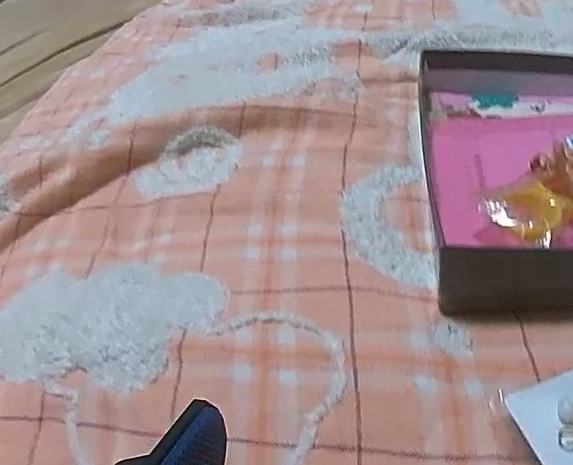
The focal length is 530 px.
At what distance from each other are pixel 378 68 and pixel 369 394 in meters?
0.303

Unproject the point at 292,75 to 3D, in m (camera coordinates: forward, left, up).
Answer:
(0.434, -0.001, 0.131)

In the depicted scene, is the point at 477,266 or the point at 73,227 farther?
the point at 73,227

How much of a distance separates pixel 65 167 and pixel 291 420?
9.87 inches

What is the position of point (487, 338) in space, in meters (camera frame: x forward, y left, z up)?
(0.210, -0.085, -0.046)

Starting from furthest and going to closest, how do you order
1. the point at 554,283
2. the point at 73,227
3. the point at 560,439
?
the point at 73,227 > the point at 554,283 > the point at 560,439

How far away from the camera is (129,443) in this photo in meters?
0.206

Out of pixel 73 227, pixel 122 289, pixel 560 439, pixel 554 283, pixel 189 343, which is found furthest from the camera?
pixel 73 227

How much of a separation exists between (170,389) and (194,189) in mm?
147

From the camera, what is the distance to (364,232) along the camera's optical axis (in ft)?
0.904

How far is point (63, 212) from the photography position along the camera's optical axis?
0.345 m

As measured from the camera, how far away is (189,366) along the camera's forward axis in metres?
0.224

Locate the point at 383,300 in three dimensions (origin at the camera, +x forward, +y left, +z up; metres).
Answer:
(0.236, -0.044, -0.031)

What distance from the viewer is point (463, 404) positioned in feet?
0.622

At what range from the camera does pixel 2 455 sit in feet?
0.679

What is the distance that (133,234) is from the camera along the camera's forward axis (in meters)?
0.315

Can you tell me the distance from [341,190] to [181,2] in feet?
1.683

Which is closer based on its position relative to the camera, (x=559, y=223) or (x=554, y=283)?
(x=554, y=283)

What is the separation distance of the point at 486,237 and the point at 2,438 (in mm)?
260

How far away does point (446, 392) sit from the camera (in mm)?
195

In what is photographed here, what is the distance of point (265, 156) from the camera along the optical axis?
13.41 inches

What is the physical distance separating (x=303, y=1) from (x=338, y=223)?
1.411ft

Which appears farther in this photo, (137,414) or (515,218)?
(515,218)
